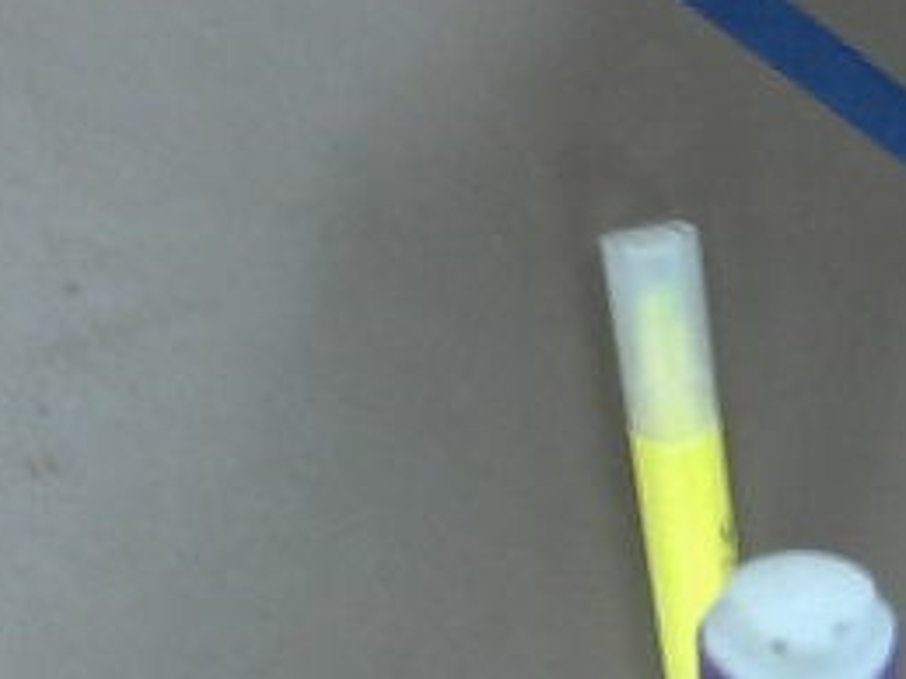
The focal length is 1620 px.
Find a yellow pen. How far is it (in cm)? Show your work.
Position in the image: (652, 264)
Opposite edges: (646, 542), (733, 530)
Span in pixels = √((733 − 646)² + (542 − 530)²) = 88 px
True span ≈ 1.5 cm
Depth = focal length × true span / span in pixels = 1620 × 1.5 / 88 = 27.6 cm
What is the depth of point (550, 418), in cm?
28.3
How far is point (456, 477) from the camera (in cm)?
28.4
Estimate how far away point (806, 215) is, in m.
0.274
